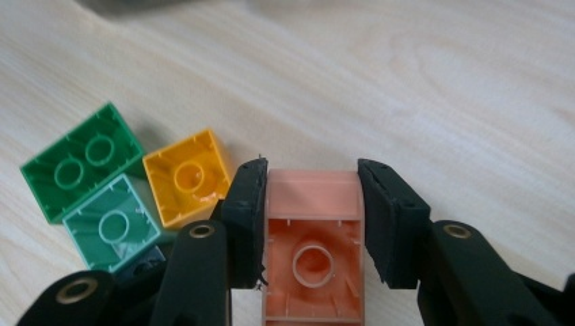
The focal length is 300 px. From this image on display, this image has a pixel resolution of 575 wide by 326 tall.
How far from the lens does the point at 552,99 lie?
5.44 inches

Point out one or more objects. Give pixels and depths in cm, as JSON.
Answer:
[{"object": "pink brick", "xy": [312, 250], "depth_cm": 8.6}]

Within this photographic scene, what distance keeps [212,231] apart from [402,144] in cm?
10.4

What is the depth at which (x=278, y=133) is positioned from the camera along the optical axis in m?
0.15

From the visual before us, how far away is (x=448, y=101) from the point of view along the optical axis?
14.3cm

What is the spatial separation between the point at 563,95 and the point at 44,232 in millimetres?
260

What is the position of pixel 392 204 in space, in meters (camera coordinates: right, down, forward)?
(0.026, 0.010, 0.073)

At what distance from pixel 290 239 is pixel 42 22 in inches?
8.07

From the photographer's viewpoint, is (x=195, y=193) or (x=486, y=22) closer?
(x=195, y=193)

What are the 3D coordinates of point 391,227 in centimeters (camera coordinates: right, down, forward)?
(2.6, 1.6, 7.3)

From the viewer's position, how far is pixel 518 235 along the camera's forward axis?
0.12m

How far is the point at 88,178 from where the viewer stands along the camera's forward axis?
0.13 metres

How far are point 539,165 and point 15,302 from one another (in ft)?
0.82

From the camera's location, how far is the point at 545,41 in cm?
14.6

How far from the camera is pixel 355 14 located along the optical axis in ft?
0.52

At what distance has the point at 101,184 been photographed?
4.82 inches

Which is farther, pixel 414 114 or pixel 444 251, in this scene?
pixel 414 114

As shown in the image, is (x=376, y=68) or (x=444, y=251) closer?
(x=444, y=251)
